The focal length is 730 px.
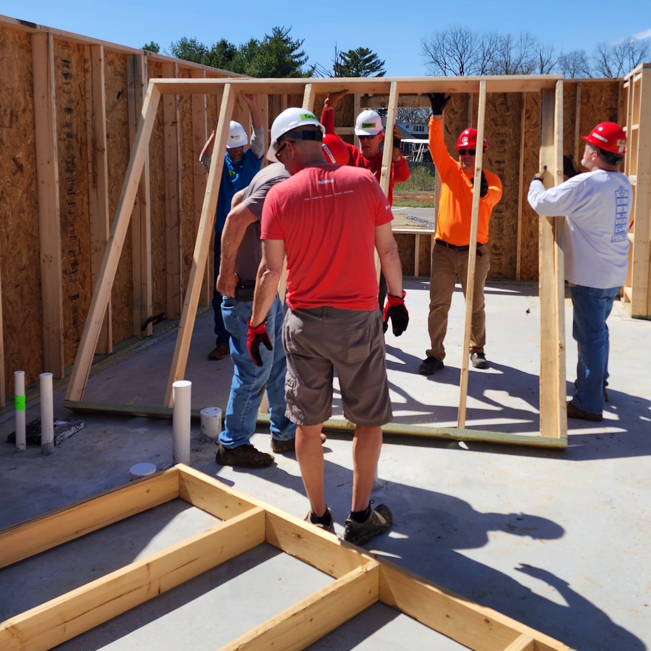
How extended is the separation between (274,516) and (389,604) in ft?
2.28

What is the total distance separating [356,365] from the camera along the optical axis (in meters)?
3.07

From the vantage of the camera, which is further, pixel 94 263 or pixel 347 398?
pixel 94 263

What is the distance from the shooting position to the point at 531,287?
974 centimetres

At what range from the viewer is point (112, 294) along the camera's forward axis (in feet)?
22.1

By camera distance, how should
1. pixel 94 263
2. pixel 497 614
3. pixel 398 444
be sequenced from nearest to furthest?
pixel 497 614
pixel 398 444
pixel 94 263

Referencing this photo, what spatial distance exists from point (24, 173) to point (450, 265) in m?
3.40

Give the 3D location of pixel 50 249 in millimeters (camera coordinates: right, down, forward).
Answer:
(-2145, -595, 5695)

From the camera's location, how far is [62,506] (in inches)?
138

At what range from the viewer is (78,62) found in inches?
238

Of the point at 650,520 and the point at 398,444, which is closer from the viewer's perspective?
the point at 650,520

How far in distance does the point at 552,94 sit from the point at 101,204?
12.3ft

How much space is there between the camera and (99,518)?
3.53m

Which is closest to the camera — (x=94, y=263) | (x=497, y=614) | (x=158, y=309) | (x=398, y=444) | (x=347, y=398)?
(x=497, y=614)

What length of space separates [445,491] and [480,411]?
4.62 feet

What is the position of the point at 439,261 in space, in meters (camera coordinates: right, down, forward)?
(0.94, -0.53, 6.04)

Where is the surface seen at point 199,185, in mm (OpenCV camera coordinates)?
(-1414, -1572, 8180)

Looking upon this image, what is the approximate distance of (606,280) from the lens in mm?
4762

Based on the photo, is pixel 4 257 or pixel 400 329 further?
pixel 4 257

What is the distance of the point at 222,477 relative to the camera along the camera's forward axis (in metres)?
4.13

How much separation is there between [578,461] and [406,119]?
54.5 meters

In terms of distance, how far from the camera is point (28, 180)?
5.53m

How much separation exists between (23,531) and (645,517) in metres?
2.96
